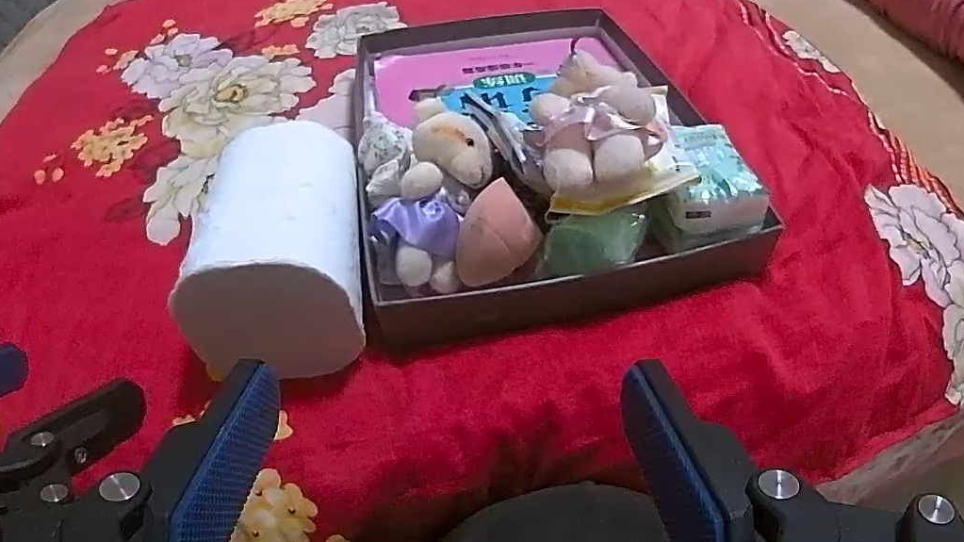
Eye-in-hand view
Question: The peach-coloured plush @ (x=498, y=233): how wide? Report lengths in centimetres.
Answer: 4 centimetres.

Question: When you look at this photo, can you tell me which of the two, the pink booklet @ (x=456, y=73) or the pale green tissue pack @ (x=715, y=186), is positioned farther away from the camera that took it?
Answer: The pink booklet.

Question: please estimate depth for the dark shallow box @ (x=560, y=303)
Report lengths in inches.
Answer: 11 inches.

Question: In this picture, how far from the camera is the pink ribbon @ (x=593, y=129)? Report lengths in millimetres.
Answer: 267 millimetres.

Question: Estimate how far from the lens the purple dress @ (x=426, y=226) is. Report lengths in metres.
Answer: 0.29 metres.

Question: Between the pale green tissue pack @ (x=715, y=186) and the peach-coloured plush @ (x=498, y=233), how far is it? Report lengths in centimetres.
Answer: 12 centimetres.

